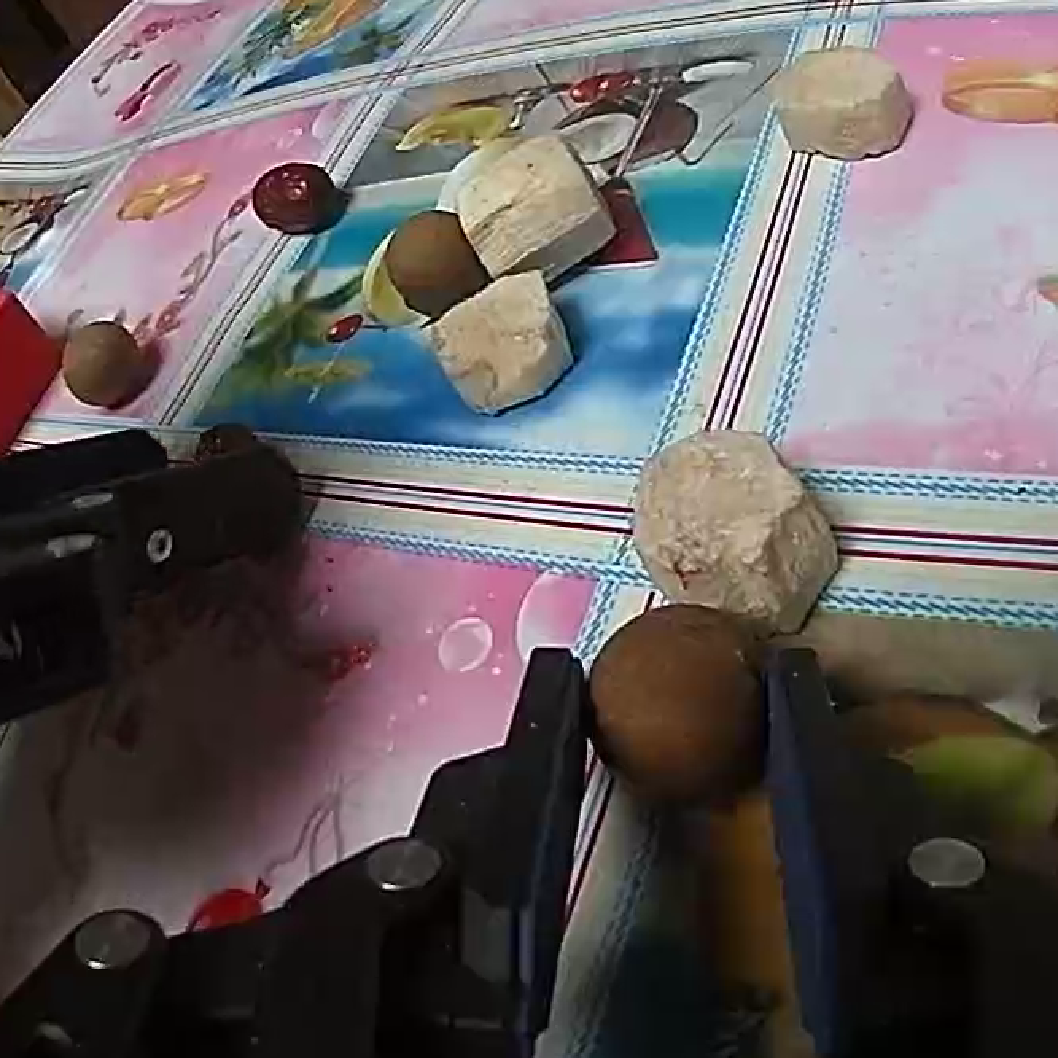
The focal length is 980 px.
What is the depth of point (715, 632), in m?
0.118
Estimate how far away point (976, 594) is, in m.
0.130
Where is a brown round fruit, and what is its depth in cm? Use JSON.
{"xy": [680, 680], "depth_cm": 11.3}
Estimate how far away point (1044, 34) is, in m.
0.201
